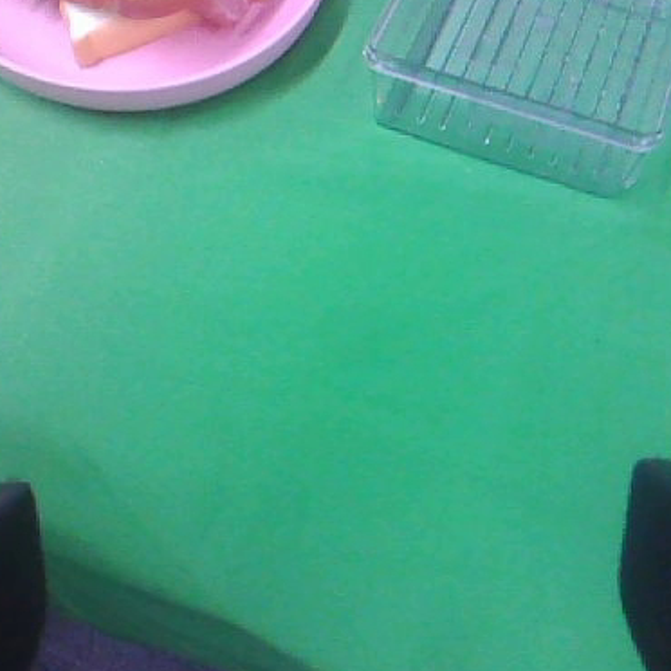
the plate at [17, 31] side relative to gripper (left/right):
Left.
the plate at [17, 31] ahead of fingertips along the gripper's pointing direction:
14.6 in.
